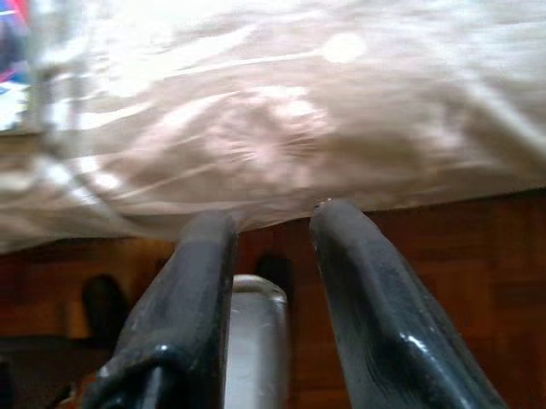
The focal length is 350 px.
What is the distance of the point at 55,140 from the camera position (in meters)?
0.231

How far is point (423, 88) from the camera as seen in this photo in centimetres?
23.8

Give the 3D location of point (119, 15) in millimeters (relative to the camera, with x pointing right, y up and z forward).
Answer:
(-104, 124, 231)

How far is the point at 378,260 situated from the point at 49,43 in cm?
26.1

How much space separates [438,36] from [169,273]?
0.254m

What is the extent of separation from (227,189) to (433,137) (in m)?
0.154

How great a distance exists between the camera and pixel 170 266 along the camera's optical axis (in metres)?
0.067

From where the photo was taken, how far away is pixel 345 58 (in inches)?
9.30

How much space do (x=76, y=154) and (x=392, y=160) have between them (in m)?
0.223

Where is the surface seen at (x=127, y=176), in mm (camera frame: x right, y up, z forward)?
(-102, 16, 242)

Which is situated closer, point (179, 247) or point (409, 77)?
point (179, 247)

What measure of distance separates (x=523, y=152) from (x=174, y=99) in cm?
25.8

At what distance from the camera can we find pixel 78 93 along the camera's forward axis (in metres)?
0.231

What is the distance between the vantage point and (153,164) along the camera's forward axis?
0.239 m

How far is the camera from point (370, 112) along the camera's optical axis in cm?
23.9

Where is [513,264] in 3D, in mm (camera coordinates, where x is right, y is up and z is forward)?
(593, -160, 849)

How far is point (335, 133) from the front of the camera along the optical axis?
9.54 inches

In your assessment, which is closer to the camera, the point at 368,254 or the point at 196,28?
the point at 368,254

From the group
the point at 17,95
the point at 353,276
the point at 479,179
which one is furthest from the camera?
the point at 479,179

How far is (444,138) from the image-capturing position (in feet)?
0.814

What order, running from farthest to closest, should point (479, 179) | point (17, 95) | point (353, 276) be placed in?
point (479, 179), point (17, 95), point (353, 276)
